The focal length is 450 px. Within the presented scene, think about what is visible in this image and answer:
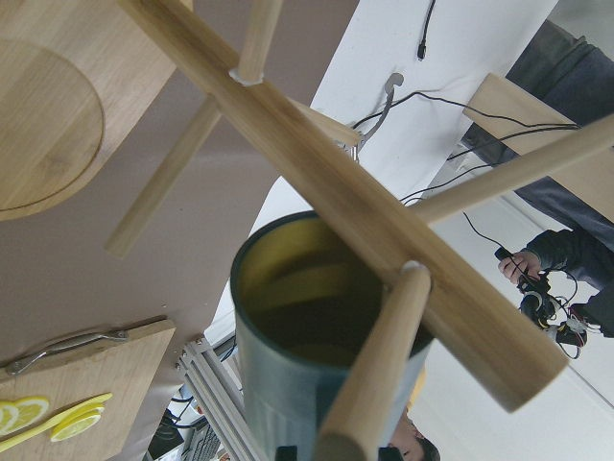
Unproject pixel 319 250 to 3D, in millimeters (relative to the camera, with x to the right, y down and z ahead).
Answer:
(5, 7, 178)

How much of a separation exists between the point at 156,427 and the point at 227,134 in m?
0.547

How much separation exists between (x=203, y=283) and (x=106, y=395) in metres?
0.176

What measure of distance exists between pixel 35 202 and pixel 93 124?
0.235ft

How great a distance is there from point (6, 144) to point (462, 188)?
0.282m

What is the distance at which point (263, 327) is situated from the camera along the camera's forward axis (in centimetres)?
18.4

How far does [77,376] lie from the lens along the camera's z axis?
0.483 metres

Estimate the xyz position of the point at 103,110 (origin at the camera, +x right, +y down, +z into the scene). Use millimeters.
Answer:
(-147, -88, 321)

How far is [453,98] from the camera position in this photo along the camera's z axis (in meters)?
0.830

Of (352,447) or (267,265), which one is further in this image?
(267,265)

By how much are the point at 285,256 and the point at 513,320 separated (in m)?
0.085

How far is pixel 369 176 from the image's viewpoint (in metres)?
0.161

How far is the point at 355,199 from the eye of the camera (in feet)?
0.505

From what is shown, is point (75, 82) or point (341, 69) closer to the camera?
point (75, 82)

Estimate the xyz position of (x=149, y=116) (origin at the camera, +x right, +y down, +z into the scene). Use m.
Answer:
(-0.127, -0.094, 0.359)

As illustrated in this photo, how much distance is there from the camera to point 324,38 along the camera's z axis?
0.455 metres

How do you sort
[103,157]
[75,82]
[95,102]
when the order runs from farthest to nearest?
[103,157] > [95,102] > [75,82]

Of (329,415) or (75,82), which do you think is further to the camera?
(75,82)

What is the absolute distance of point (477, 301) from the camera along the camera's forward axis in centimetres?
13.2

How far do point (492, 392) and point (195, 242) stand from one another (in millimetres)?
432

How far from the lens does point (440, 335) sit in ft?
0.435

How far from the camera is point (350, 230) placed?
151 mm

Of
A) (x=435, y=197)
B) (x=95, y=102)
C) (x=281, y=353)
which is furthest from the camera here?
(x=95, y=102)
